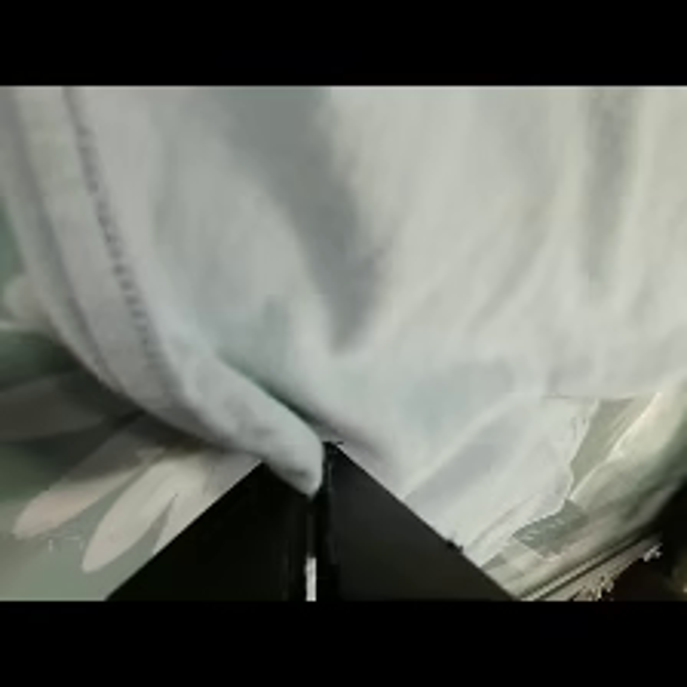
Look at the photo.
Question: So how far away from us is pixel (26, 455) in this picture? (Unit: mm)
Answer: 126

Question: Please report the distance between the lens and pixel (29, 354). (Unit: mm)
Answer: 114

Question: how far away is pixel (19, 360) from the camera in this shot
(Unit: mm)
Answer: 114

Question: Depth reading at pixel (65, 360)? (Unit: mm)
Answer: 119

Question: Give the depth of pixel (32, 384) relative to the camera. (Unit: mm)
Answer: 118

Question: Work out how far pixel (62, 369) is from the camera's viewpoint. (Unit: mm)
Answer: 120

Question: Range to pixel (145, 111)? (Unit: mm)
Answer: 105

